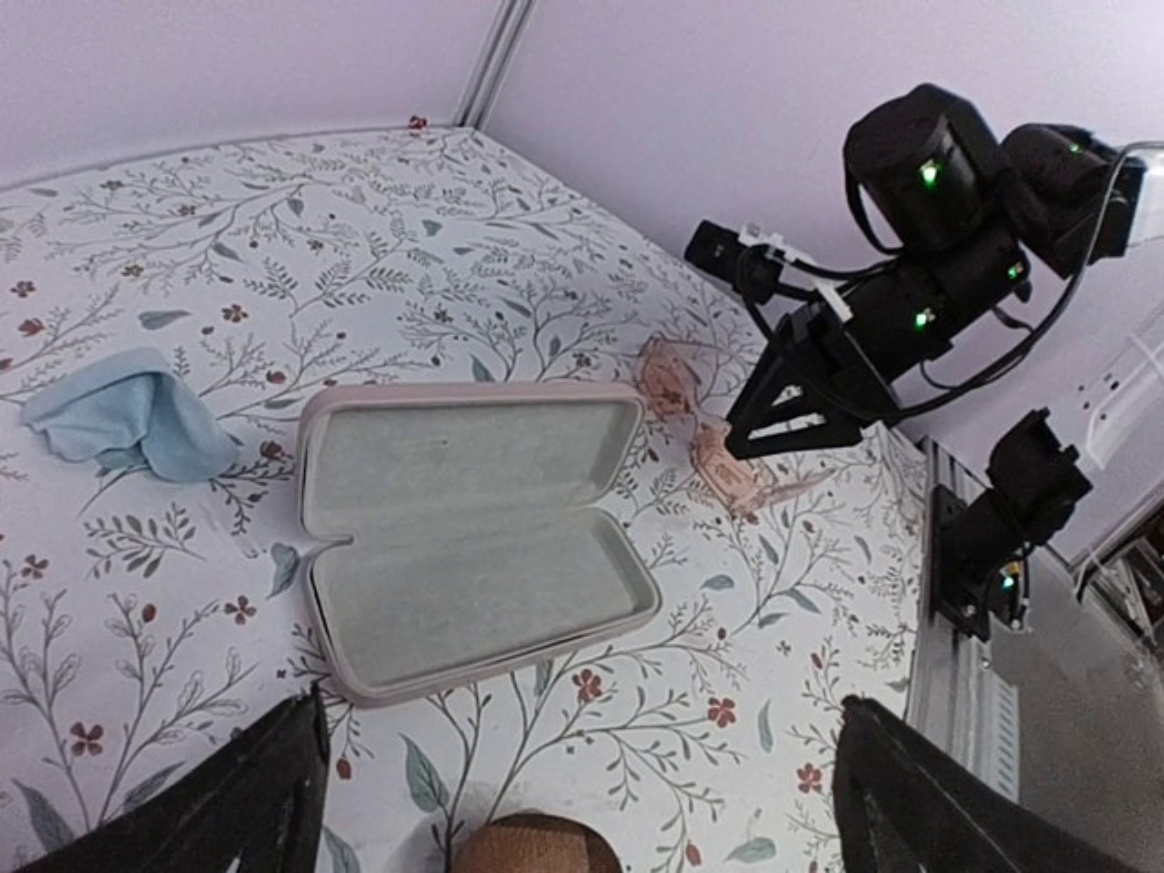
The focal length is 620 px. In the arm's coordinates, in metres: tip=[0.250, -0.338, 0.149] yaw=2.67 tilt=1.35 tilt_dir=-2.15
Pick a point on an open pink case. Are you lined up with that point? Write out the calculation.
Open pink case: at (473, 546)
Spot straight below the gripper: (404, 858)
Error right in the image ≈ 0.009 m
Error up in the image ≈ 0.146 m
Image right, in the arm's axes = (cos(yaw), sin(yaw)) = (cos(2.67), sin(2.67)) = (-0.891, 0.454)
Image up, in the arm's axes = (-sin(yaw), cos(yaw)) = (-0.454, -0.891)
Move = error right * image right + error up * image up = 0.009 * (-0.891, 0.454) + 0.146 * (-0.454, -0.891) = (-0.074, -0.126) m
New position = tip + move = (0.250, -0.338) + (-0.074, -0.126) = (0.176, -0.464) m
Length of the move = sqrt((-0.074)^2 + (-0.126)^2) = 0.146 m
Lined up (within 0.02 m)? 0.146 >= 0.02, so no
